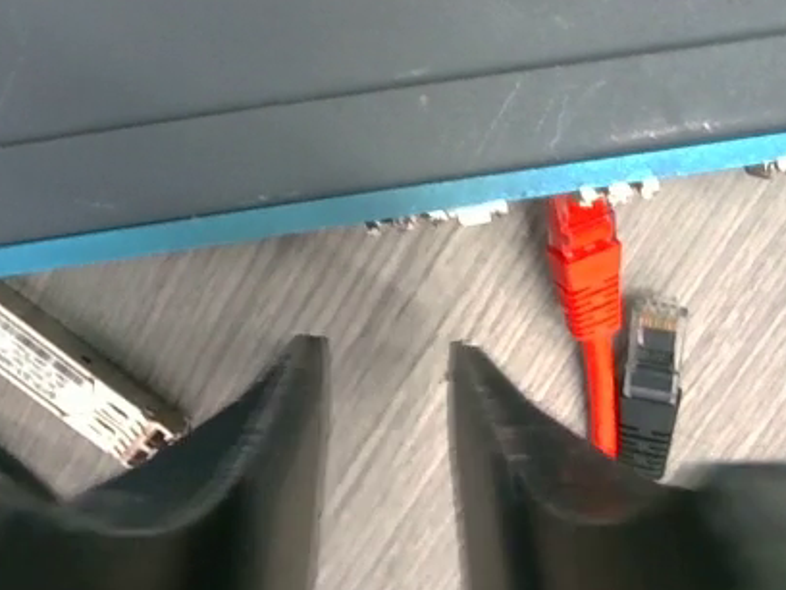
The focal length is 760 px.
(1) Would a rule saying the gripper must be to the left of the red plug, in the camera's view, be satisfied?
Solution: yes
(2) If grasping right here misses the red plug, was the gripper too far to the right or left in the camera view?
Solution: left
